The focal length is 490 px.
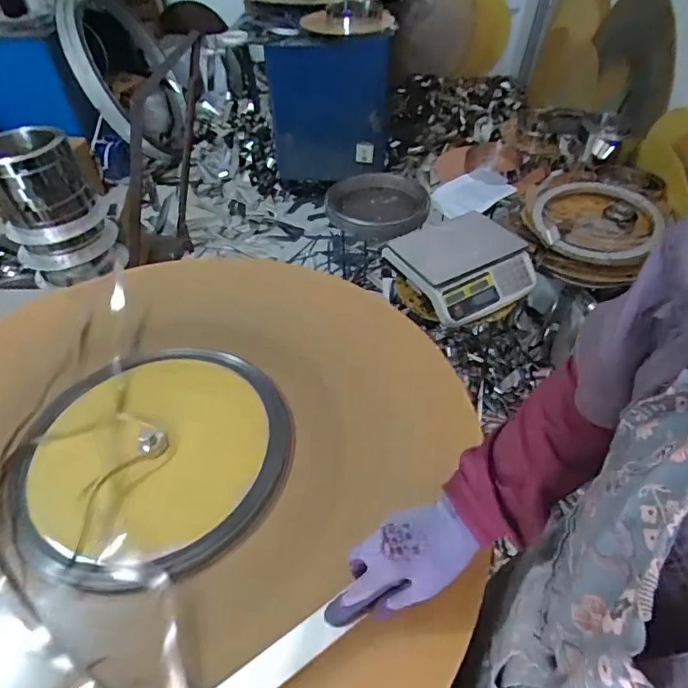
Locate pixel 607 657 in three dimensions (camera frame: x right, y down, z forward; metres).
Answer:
(0.109, 0.129, 0.200)

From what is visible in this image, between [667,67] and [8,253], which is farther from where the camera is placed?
[8,253]

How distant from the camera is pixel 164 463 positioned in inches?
24.21

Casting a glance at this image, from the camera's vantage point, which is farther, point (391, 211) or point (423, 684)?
point (391, 211)

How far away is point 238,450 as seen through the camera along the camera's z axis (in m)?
0.660

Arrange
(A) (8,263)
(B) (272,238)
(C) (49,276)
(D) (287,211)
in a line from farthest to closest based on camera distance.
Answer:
(D) (287,211)
(B) (272,238)
(A) (8,263)
(C) (49,276)

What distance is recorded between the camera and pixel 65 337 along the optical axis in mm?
766

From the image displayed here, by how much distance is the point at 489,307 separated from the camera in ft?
4.310

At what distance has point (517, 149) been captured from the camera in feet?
7.215

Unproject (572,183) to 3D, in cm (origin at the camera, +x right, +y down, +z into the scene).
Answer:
(76.2, -53.4, 161.8)

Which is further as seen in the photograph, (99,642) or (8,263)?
(8,263)

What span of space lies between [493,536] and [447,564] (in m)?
0.048

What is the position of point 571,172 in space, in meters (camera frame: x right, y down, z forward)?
(0.812, -0.610, 1.728)

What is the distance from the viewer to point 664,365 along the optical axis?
277mm

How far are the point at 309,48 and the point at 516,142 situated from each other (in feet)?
3.791

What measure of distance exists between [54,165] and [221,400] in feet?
3.690

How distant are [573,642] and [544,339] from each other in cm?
154.4

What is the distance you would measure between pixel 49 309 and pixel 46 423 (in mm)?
218

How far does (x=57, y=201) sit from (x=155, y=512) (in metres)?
1.237

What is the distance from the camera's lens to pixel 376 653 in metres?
0.479

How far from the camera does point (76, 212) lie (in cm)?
151.5

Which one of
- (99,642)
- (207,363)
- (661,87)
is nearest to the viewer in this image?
(99,642)

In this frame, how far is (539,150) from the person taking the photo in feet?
7.270
